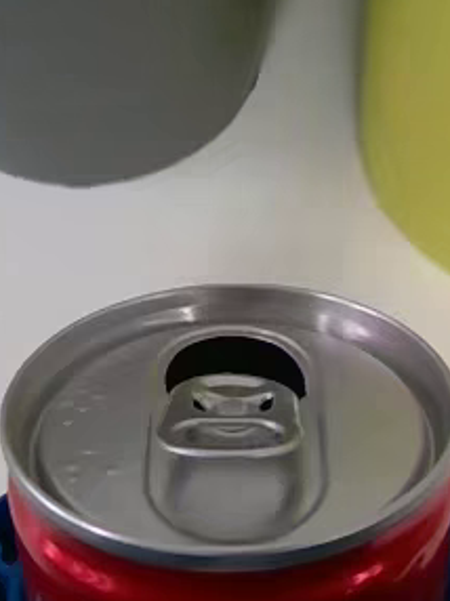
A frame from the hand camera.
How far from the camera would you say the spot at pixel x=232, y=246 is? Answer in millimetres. 329 millimetres
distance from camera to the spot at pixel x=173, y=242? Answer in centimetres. 33.0 centimetres
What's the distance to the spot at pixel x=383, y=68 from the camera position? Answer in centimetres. 28.6 centimetres
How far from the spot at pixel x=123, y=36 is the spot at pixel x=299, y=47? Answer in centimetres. 13.8 centimetres
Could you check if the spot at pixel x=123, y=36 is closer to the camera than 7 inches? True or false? false
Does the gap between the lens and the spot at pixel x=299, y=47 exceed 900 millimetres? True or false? false
